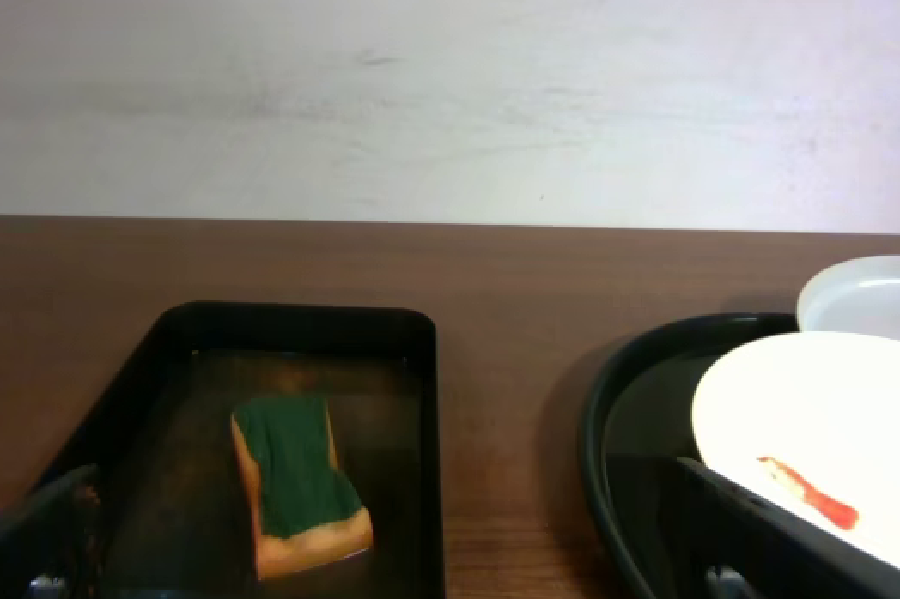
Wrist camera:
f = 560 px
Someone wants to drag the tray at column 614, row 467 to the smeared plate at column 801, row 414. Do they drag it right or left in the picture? Right
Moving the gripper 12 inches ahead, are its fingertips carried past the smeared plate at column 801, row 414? Yes
